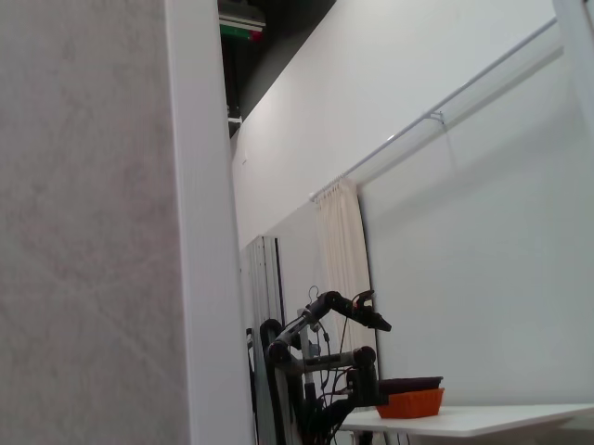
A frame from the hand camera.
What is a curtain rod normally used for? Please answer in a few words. Hanging curtains
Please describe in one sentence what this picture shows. The picture shows a black robotic arm beside a white table holding an orange basket, with a cream curtain hanging from a rail on a pale wall and a grey panel with a white edge in the foreground.
Between the spot at (65, 400) and the spot at (282, 229), what's the distance? In cm, please. Answer in a sentence. The segment joining the spot at (65, 400) and the spot at (282, 229) has a length of 442 cm.
Judging from the image, how far is the spot at (452, 357) from the spot at (8, 371)? In cm, please. Answer in a sentence. The distance of the spot at (452, 357) from the spot at (8, 371) is about 270 cm.
Give me the direct distance from the orange basket at pixel (410, 401) to the spot at (148, 146). In cm, please. Answer in a sentence. As the crow flies, the orange basket at pixel (410, 401) to the spot at (148, 146) is 204 cm.
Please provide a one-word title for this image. Robotics
